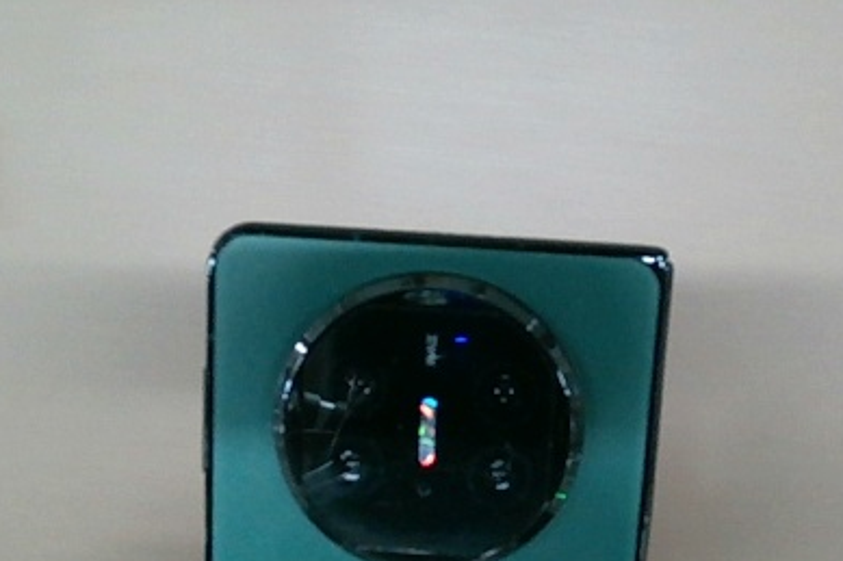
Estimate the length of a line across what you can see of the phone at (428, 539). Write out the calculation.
Real size ≈ 6.9 cm
Edge pixels: (210, 533), (645, 545)
Size in the image = √((645 - 210)² + (545 - 533)²) = 435 px
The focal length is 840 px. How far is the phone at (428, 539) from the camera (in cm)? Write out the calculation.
Distance from the camera = focal length · real size / size in the image = 840 · 6.9 / 435 = 13.3 cm
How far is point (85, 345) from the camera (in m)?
0.22
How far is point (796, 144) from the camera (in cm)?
20.9
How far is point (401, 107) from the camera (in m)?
0.21
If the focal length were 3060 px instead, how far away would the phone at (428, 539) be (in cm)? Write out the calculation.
Distance from the camera = focal length · real size / size in the image = 3060 · 6.9 / 435 = 48.5 cm
